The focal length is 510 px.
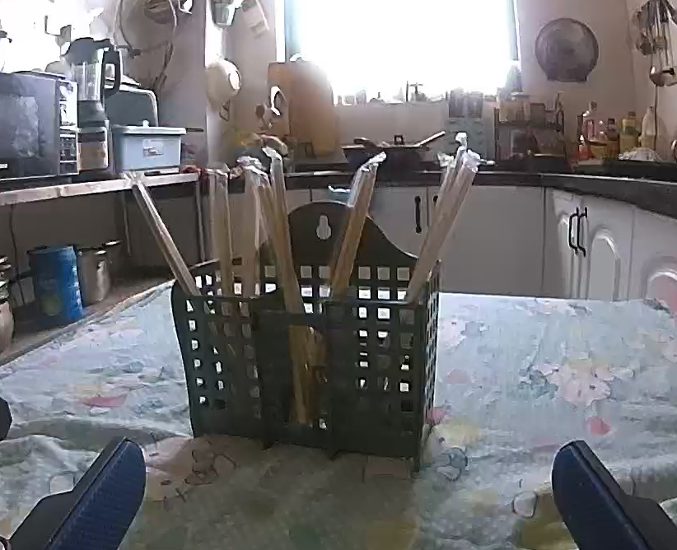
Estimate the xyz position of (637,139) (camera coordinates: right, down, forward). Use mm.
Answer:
(1172, -553, 1695)

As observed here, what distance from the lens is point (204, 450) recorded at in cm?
32.7

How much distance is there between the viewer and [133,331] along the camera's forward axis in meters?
0.60

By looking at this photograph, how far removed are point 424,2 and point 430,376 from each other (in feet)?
7.71

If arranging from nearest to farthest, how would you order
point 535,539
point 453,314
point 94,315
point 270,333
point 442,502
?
point 535,539, point 442,502, point 270,333, point 453,314, point 94,315

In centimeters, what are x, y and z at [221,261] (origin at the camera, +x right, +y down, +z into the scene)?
(-9.4, -1.1, 39.7)

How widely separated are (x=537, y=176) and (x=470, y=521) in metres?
1.59

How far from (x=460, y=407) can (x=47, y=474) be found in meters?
0.31

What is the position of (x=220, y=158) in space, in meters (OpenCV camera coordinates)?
(-0.538, -0.534, 2.226)

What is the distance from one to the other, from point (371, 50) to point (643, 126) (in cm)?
130.6

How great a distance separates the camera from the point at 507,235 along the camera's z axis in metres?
1.69

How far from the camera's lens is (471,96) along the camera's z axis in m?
2.14

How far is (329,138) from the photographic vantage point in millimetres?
2262

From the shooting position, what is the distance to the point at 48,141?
1.09m

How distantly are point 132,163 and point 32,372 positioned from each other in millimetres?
1205

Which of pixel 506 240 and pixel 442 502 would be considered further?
pixel 506 240

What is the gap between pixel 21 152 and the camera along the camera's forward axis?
1004mm

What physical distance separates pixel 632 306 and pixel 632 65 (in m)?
1.88

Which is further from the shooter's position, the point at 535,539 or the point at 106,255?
the point at 106,255

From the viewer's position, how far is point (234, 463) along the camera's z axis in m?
0.31

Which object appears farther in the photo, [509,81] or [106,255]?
[509,81]

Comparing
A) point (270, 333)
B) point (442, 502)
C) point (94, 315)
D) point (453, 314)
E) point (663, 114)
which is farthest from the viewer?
point (663, 114)

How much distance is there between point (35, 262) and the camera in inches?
44.41
